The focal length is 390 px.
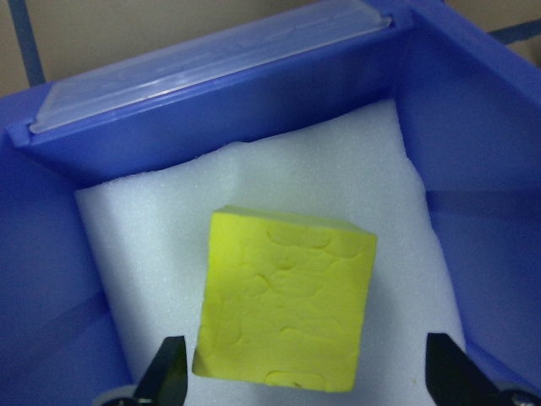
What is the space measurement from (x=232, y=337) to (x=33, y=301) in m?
0.08

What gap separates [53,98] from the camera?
0.578ft

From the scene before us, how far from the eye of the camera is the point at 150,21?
0.23m

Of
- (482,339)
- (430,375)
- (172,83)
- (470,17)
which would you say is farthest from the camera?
(470,17)

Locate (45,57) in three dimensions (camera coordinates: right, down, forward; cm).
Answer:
(-13.3, -8.5, 22.7)

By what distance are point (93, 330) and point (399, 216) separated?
15.9 cm

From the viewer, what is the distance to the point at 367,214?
0.20m

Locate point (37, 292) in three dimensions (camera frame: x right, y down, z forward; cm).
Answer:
(-9.6, 3.6, 15.8)

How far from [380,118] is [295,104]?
4.7 cm

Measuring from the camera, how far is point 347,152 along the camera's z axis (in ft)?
0.66

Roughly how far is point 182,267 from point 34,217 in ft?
0.23

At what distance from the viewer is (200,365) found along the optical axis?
0.461 ft

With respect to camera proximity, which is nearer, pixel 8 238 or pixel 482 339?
pixel 8 238

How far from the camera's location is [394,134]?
202 millimetres

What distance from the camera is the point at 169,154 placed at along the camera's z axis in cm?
19.9

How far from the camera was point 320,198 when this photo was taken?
19.9 cm

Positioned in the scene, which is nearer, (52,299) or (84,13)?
(52,299)

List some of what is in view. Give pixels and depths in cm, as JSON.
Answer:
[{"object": "yellow block", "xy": [283, 304], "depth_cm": 14.1}]
